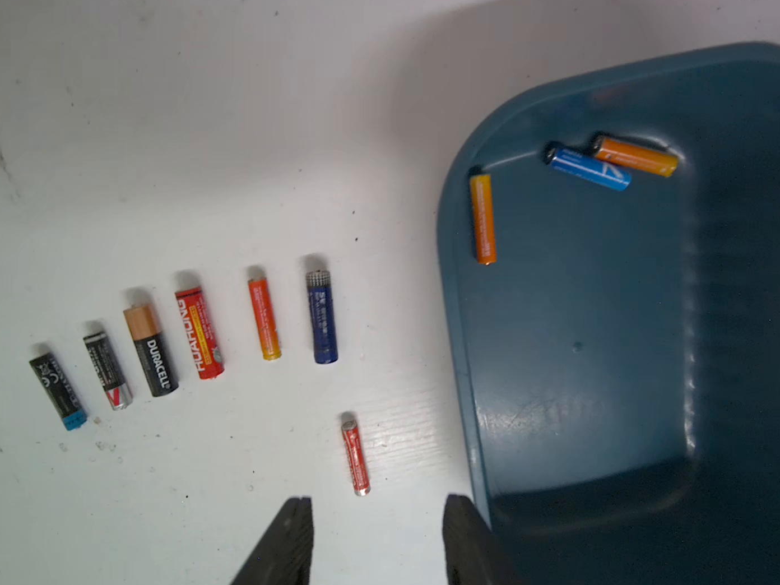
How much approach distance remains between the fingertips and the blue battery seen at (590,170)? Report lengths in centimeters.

In the pointing direction, the distance still to close between the jaws and the blue battery seen at (590,170) is 13.6 cm.

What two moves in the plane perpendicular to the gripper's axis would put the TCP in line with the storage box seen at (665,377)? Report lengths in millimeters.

In the gripper frame, pointing the fingers straight at the storage box seen at (665,377) calls for a shift of 168 mm right and 50 mm down.

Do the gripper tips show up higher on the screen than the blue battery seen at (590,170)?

No.

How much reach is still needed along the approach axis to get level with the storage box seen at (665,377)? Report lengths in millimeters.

The gripper's remaining advance to be level with the storage box seen at (665,377) is 118 mm.

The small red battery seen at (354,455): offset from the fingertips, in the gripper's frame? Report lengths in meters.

The TCP reaches the small red battery seen at (354,455) after a tool-frame translation of 0.016 m left, 0.088 m down and 0.098 m forward.

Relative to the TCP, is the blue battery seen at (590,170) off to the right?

yes

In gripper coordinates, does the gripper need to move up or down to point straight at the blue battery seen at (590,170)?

To aim directly at the blue battery seen at (590,170), the end effector must shift, in its own frame, up.

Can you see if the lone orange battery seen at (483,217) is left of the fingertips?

no

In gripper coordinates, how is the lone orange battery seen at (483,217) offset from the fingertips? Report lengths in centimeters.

In the end effector's own frame, reaching the lone orange battery seen at (483,217) takes a move of 5.2 cm right, 3.7 cm up and 12.8 cm forward.

